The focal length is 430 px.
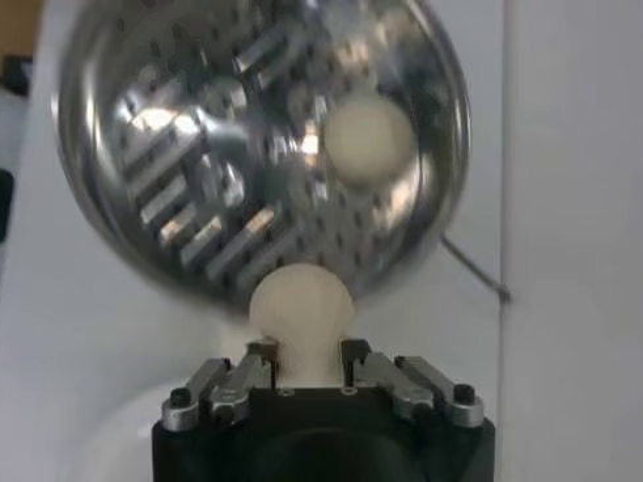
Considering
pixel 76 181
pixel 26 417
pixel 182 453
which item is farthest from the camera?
pixel 26 417

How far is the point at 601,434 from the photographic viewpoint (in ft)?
1.842

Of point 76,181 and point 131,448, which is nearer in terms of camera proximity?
point 76,181

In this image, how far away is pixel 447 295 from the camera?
543mm

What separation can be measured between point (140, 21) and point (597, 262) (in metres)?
0.605

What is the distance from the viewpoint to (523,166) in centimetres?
58.8

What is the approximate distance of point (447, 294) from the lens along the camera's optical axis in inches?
21.41

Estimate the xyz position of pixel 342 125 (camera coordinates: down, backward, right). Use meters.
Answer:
(-0.096, -0.363, 0.017)

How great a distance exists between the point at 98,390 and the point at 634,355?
2.166 ft

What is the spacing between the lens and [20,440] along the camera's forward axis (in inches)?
16.56

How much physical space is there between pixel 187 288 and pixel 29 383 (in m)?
0.254

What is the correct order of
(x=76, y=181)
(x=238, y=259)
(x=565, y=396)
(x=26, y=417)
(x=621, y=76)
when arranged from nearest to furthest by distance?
(x=76, y=181)
(x=238, y=259)
(x=26, y=417)
(x=565, y=396)
(x=621, y=76)

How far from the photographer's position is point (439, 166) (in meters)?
0.344

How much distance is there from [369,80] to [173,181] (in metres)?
0.195

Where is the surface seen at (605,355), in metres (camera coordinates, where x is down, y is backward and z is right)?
(0.147, -0.577, 0.364)

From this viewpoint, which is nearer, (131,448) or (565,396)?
(131,448)

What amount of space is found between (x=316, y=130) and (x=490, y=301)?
0.324 metres

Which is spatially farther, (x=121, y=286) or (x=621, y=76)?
(x=621, y=76)

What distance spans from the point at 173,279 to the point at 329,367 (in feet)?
0.523

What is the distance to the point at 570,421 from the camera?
555 mm

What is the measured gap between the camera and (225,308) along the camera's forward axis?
0.344m

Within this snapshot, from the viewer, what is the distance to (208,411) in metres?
0.145

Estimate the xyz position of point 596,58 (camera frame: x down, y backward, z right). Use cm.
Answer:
(-25.4, -63.3, 38.2)
